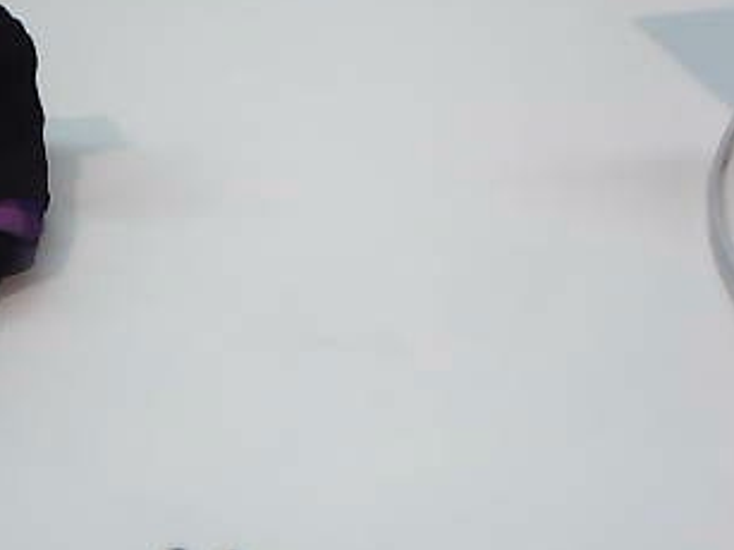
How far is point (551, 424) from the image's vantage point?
0.977 feet

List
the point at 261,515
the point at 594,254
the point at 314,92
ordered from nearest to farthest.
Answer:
the point at 261,515 < the point at 594,254 < the point at 314,92

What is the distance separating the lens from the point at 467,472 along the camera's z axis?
286mm

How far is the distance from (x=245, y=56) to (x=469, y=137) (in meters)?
0.120

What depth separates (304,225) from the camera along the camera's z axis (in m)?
0.370

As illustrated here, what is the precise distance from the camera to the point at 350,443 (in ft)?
0.966

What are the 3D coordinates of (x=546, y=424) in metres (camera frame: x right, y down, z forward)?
(0.048, 0.039, 0.298)

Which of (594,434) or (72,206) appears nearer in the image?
(594,434)

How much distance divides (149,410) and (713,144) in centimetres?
22.7

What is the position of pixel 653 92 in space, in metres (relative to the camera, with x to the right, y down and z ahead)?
(0.114, -0.073, 0.433)

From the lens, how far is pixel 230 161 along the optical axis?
405mm

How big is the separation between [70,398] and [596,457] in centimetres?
14.5

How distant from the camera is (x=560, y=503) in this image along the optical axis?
278mm

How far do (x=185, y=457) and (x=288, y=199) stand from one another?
0.120m

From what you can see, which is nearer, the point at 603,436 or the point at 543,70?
the point at 603,436

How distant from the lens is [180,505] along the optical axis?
28.0 centimetres

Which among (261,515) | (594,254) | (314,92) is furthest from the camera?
(314,92)

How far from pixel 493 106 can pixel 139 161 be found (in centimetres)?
14.1

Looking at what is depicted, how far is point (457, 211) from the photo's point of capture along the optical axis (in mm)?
375

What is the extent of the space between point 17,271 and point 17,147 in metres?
0.052

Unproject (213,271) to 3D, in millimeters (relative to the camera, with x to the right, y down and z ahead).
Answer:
(-50, -1, 353)

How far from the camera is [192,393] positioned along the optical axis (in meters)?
0.310

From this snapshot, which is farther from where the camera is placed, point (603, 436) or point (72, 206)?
point (72, 206)
